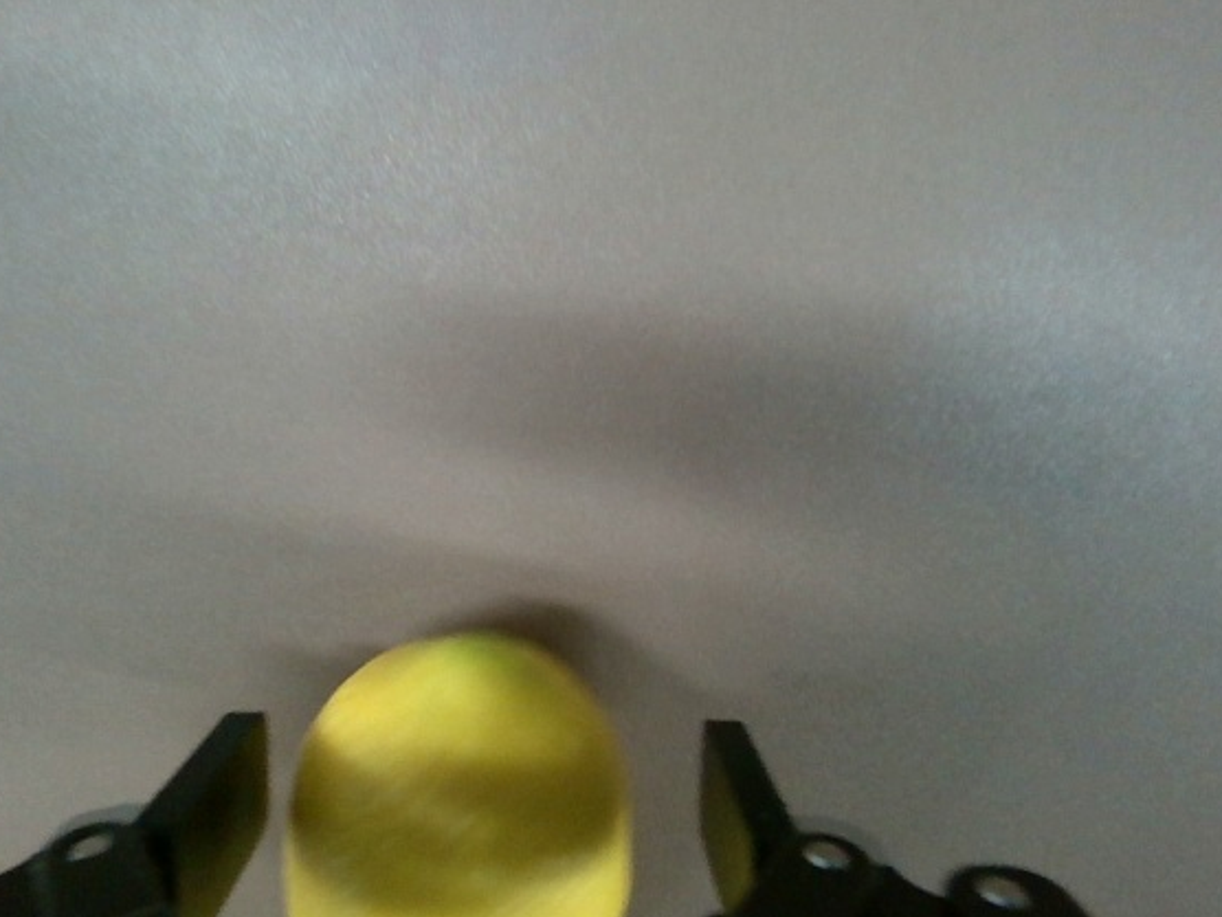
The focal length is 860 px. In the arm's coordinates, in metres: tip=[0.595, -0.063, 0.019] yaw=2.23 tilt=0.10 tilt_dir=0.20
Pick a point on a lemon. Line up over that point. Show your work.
Lemon: at (460, 803)
Spot straight below the gripper: (485, 771)
Offset right in the picture ~ -0.001 m
Offset up in the picture ~ 0.012 m, ignoring height (the point only appears below the landing spot because of the viewpoint)
Picture right, in the arm's axes = (cos(yaw), sin(yaw)) = (cos(2.23), sin(2.23)) = (-0.612, 0.790)
Picture up, in the arm's axes = (-sin(yaw), cos(yaw)) = (-0.790, -0.612)
Move = offset right * picture right + offset up * picture up = -0.001 * (-0.612, 0.790) + 0.012 * (-0.790, -0.612) = (-0.009, -0.008) m
Goal = tip + move = (0.595, -0.063) + (-0.009, -0.008) = (0.586, -0.071) m
Distance to move = sqrt((-0.009)**2 + (-0.008)**2) = 0.012 m
Already lined up (within 0.02 m)? 0.012 < 0.02, so yes
